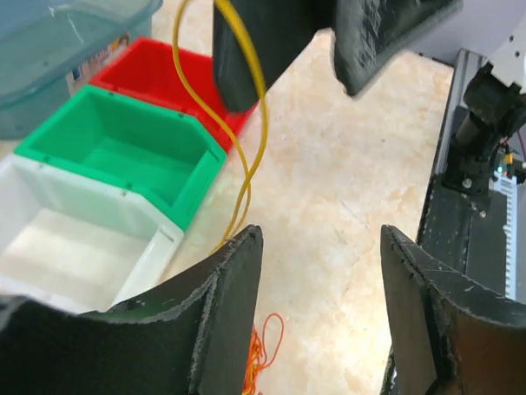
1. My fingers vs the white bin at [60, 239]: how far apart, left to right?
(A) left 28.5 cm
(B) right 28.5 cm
(A) left 28.5 cm
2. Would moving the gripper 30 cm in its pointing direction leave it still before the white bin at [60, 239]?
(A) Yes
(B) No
(B) No
